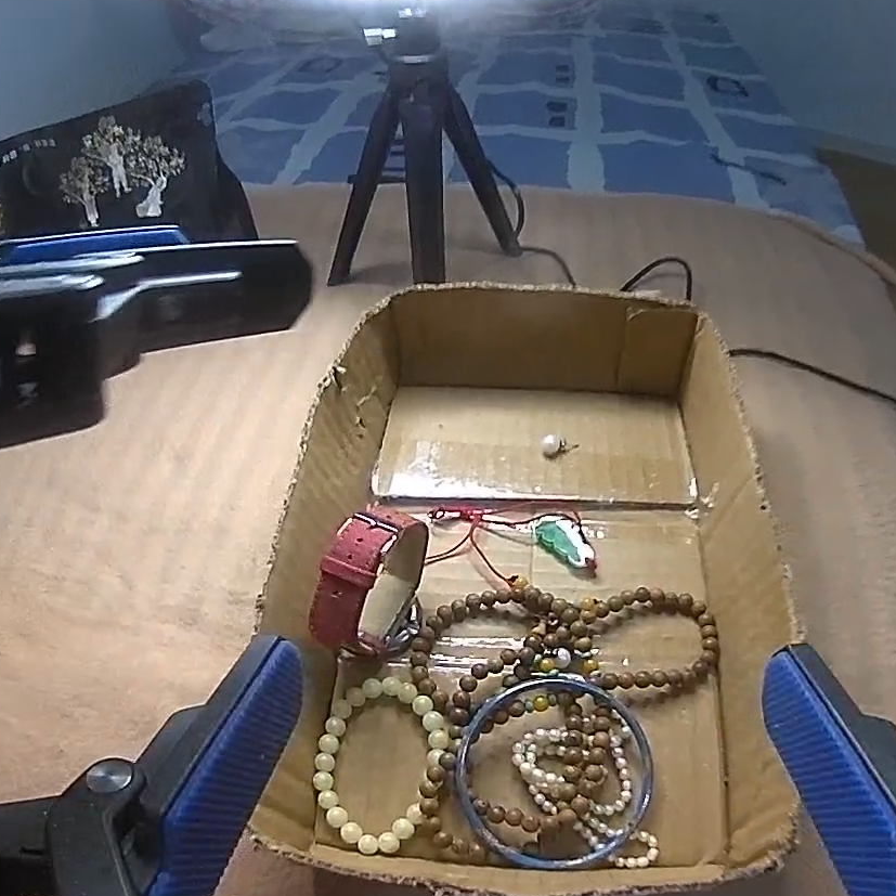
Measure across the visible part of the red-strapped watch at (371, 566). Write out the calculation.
Actual size: about 5.5 cm
Edge pixels: (351, 653), (385, 508)
Size in pixels = sqrt((385 - 351)^2 + (653 - 508)^2) = 149 px
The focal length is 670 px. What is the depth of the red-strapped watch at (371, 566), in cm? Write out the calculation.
Distance from the camera = focal length * actual size / size in pixels = 670 * 5.5 / 149 = 24.7 cm
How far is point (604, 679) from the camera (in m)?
0.24
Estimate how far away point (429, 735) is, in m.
0.23
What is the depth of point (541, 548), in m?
0.30
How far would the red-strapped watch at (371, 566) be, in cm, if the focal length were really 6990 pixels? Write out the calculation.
Distance from the camera = focal length * actual size / size in pixels = 6990 * 5.5 / 149 = 258.0 cm
